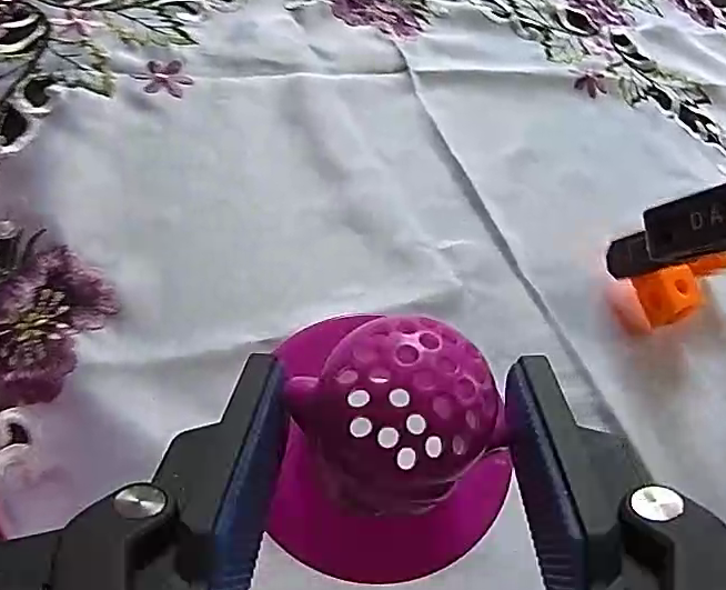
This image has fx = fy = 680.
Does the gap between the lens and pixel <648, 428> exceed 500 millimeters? no
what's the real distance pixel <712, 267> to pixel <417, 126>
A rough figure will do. approximately 161 millimeters
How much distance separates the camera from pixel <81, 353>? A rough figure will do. approximately 208 millimeters
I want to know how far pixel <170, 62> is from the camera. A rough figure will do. approximately 308 millimeters
